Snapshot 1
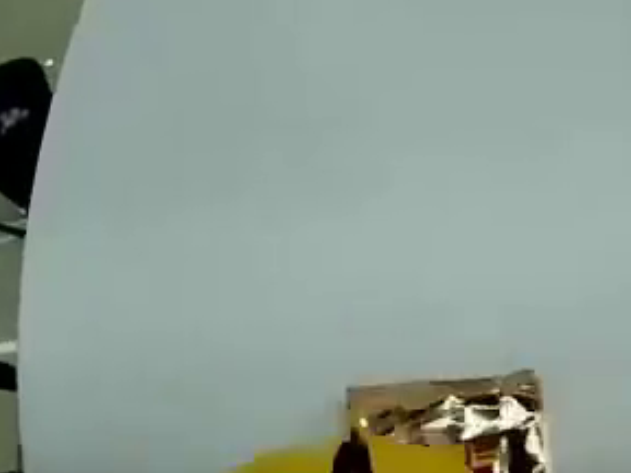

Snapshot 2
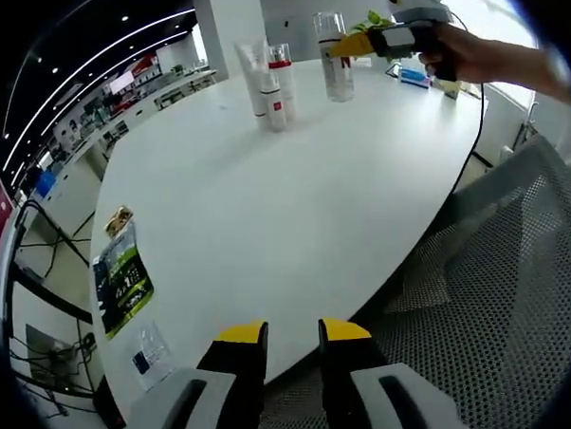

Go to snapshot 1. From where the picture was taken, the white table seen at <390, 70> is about 16 cm away.
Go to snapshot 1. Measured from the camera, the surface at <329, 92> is 16 cm away.
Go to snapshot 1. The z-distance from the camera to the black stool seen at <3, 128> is 75 cm.
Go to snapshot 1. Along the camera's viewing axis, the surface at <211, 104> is 16 cm out.
